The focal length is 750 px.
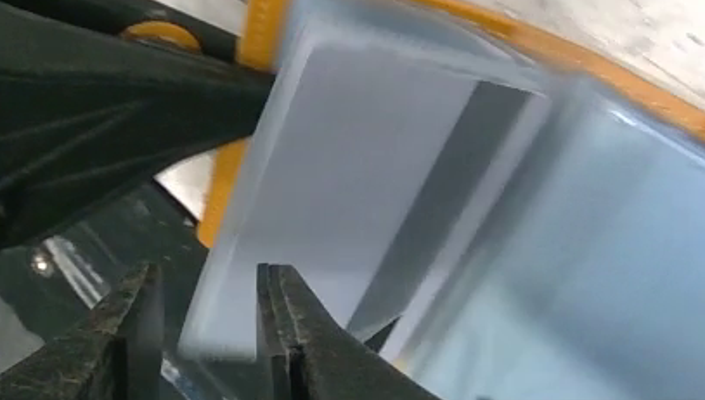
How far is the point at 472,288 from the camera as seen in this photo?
18.7 centimetres

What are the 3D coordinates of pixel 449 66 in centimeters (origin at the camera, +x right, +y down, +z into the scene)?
(2.0, -2.9, 16.6)

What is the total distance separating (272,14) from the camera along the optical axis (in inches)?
6.59

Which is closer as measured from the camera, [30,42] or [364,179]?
[30,42]

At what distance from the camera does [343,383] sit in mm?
86

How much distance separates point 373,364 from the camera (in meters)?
0.094

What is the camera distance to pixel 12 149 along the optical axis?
15.8 cm

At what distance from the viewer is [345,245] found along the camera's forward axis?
188mm

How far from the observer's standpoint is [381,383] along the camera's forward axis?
87mm

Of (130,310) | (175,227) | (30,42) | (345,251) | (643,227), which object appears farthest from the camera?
(175,227)

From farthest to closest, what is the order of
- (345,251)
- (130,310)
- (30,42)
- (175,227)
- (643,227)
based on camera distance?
1. (175,227)
2. (345,251)
3. (643,227)
4. (30,42)
5. (130,310)

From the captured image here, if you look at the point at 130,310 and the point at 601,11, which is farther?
the point at 601,11

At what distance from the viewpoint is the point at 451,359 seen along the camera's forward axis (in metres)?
0.195

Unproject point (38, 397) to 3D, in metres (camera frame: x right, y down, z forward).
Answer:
(-0.034, 0.021, 0.077)

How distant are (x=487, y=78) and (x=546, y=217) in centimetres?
3.3

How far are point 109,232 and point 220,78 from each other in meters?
0.146

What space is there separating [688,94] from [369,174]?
6.7 cm

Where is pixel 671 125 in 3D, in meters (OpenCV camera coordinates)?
(0.061, -0.015, 0.156)

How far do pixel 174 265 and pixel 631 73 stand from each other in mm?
171

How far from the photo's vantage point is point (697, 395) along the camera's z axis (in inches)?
6.32

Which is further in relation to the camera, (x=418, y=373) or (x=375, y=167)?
(x=418, y=373)

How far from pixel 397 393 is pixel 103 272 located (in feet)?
0.785

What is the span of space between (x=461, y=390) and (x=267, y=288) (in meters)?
0.085
